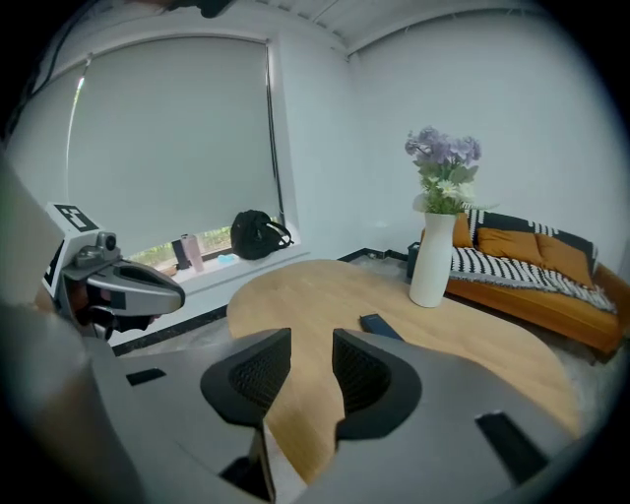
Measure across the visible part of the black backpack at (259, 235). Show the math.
True size ≈ 32.9 cm
Edge pixels: (252, 210), (265, 256)
Size in the image = √((265 − 252)² + (256 − 210)²) = 48 px
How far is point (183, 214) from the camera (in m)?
0.86
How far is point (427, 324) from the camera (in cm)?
27.8
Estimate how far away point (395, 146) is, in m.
1.19
